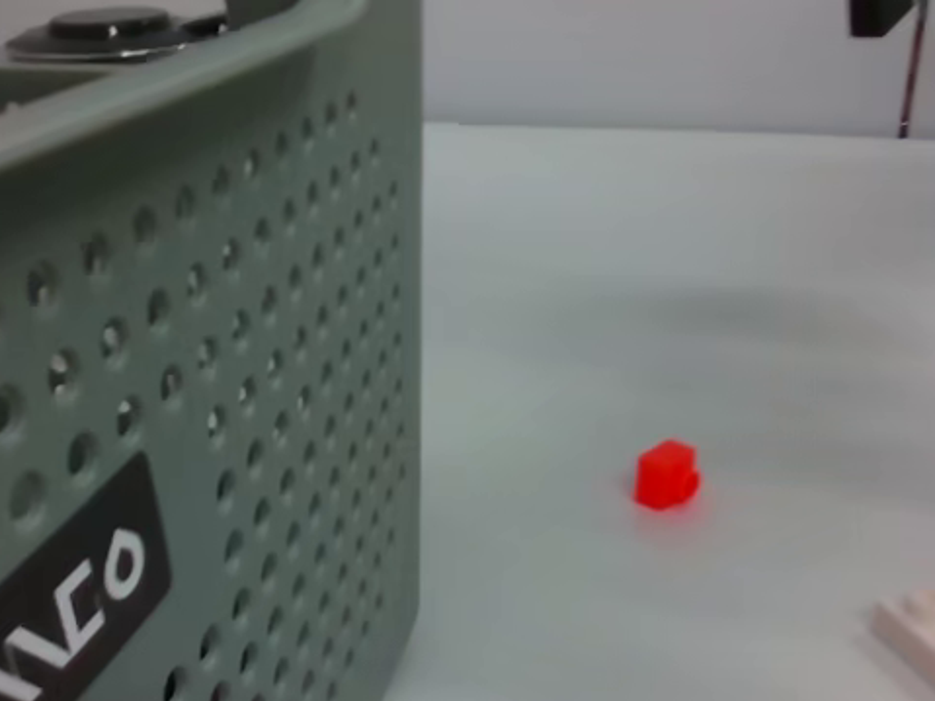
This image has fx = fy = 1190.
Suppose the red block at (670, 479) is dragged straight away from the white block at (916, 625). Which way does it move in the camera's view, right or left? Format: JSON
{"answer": "left"}
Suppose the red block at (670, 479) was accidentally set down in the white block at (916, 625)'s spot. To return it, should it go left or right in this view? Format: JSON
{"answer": "left"}
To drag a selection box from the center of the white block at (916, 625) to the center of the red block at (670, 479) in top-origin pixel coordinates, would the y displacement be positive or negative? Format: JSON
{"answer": "negative"}
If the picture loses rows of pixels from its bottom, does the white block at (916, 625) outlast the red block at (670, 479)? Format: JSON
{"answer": "no"}
